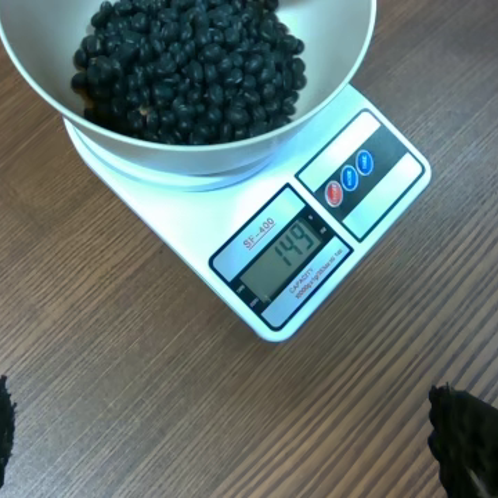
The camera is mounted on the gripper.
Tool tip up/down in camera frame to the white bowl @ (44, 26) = up
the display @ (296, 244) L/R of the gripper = right
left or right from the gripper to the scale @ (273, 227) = right
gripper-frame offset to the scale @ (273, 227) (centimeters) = right: 2.4 / down: 3.0 / forward: 16.7
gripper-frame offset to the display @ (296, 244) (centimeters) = right: 3.7 / down: 3.8 / forward: 16.4
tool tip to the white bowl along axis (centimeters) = 17.7
